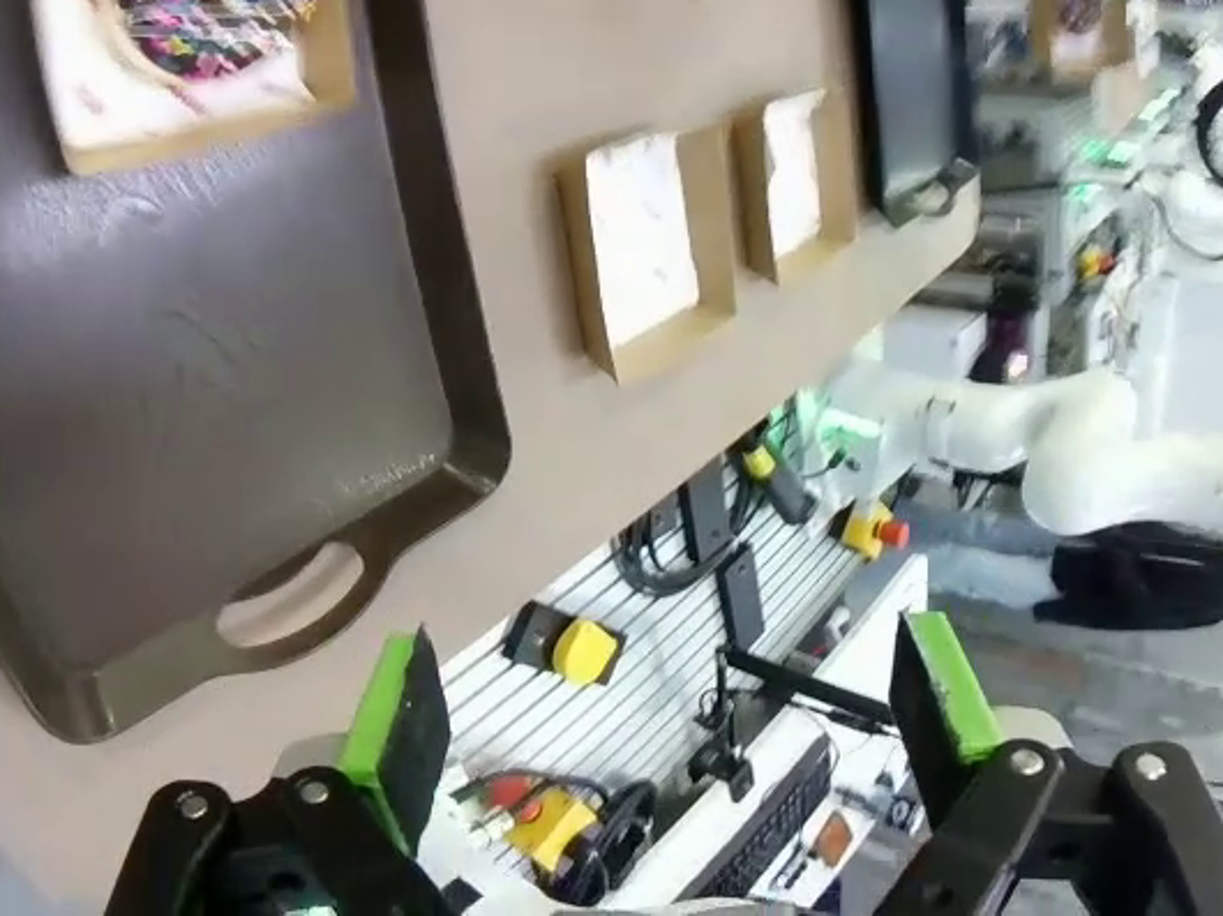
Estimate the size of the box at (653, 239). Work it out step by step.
Real span: about 15.2 cm
Opposite edges: (639, 134), (671, 363)
Span in the image = sqrt((671 - 639)^2 + (363 - 134)^2) = 231 px
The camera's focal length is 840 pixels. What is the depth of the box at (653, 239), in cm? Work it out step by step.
Distance from the camera = focal length * real span / span in the image = 840 * 15.2 / 231 = 55.3 cm
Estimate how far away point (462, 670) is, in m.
0.667
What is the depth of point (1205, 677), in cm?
296.4
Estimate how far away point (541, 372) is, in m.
0.495
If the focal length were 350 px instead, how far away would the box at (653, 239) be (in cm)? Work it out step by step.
Distance from the camera = focal length * real span / span in the image = 350 * 15.2 / 231 = 23.0 cm
